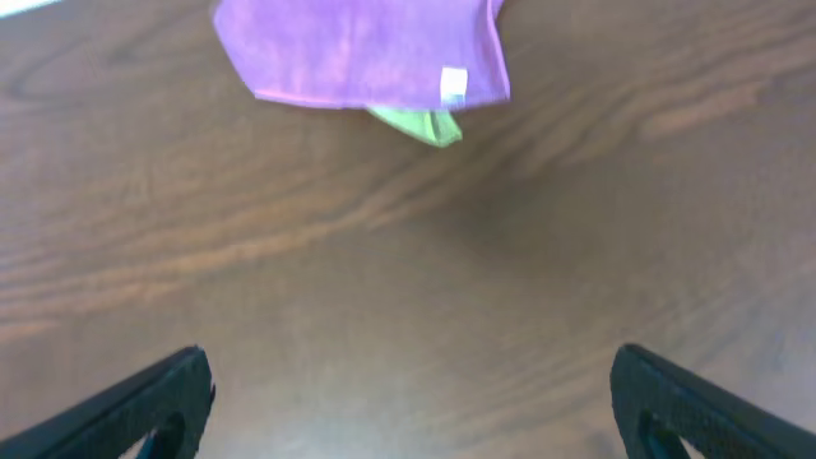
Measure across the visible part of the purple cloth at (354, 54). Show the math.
True span ≈ 24.7 cm
Endpoints: (228, 54), (501, 54)
Apparent span = 501 − 228 = 273 px
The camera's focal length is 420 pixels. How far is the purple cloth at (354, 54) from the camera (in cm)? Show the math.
Depth = focal length × true span / apparent span = 420 × 24.7 / 273 = 38.0 cm
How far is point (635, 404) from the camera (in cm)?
8.4
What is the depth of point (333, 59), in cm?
35.9
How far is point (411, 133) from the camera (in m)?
0.339
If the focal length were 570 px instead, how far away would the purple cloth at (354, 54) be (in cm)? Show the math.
Depth = focal length × true span / apparent span = 570 × 24.7 / 273 = 51.6 cm
